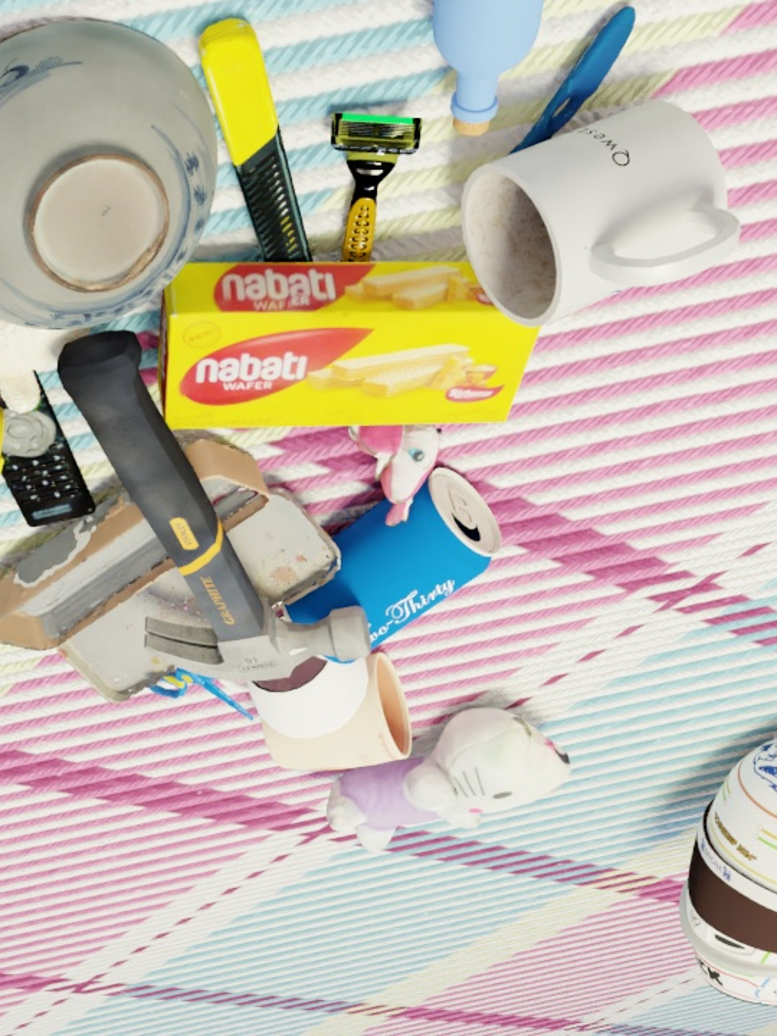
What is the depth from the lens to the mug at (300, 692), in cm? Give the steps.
Edges: (307, 624), (307, 740)
Real span parallel to the image plane ≈ 8.8 cm
Span in pixels = 740 − 624 = 116 px
Focal length ≈ 1320 px
Distance = focal length × real span / span in pixels = 1320 × 8.8 / 116 = 100.1 cm
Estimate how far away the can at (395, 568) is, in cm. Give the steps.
Edges: (298, 623), (481, 495)
Real span parallel to the image plane ≈ 15.3 cm
Span in pixels = √((481 − 298)² + (623 − 495)²) = 223 px
Distance = focal length × real span / span in pixels = 1320 × 15.3 / 223 = 90.6 cm
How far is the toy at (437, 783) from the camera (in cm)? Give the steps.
Edges: (331, 828), (551, 740)
Real span parallel to the image plane ≈ 21.4 cm
Span in pixels = √((551 − 331)² + (828 − 740)²) = 237 px
Distance = focal length × real span / span in pixels = 1320 × 21.4 / 237 = 119.2 cm
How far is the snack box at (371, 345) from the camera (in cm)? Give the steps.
Edges: (161, 342), (535, 342)
Real span parallel to the image plane ≈ 20.5 cm
Span in pixels = 535 − 161 = 374 px
Distance = focal length × real span / span in pixels = 1320 × 20.5 / 374 = 72.4 cm
